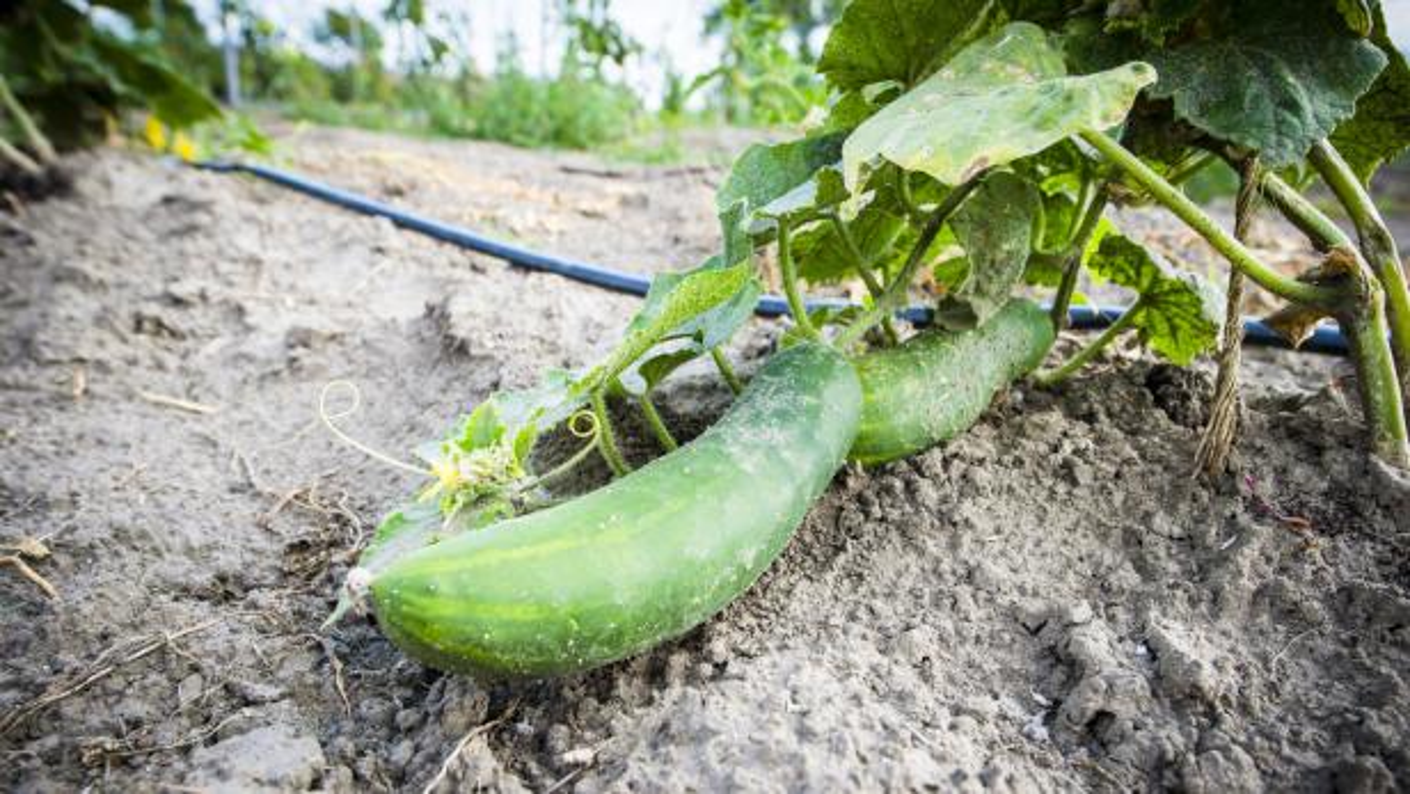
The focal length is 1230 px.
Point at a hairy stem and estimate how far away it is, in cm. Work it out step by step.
Pixel: (1230, 342)
Edges: (1214, 474), (1250, 159)
Apparent size = √((1250 - 1214)² + (474 - 159)²) = 317 px
Real size ≈ 15.1 cm
Distance = focal length · real size / apparent size = 1230 · 15.1 / 317 = 58.6 cm
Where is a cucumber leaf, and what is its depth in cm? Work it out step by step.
Pixel: (992, 108)
Edges: (843, 149), (1150, 67)
Apparent size = √((1150 - 843)² + (149 - 67)²) = 318 px
Real size ≈ 12.3 cm
Distance = focal length · real size / apparent size = 1230 · 12.3 / 318 = 47.6 cm
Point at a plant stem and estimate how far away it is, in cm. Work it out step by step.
Pixel: (1372, 248)
Edges: (1324, 140), (1408, 387)
Apparent size = √((1408 - 1324)² + (387 - 140)²) = 261 px
Real size ≈ 12.5 cm
Distance = focal length · real size / apparent size = 1230 · 12.5 / 261 = 58.9 cm
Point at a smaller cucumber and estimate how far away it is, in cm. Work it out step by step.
Pixel: (944, 380)
Edges: (852, 445), (1047, 316)
Apparent size = √((1047 - 852)² + (445 - 316)²) = 234 px
Real size ≈ 11.4 cm
Distance = focal length · real size / apparent size = 1230 · 11.4 / 234 = 59.9 cm
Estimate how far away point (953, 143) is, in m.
0.47
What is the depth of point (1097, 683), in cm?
49.5
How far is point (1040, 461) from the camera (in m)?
0.63
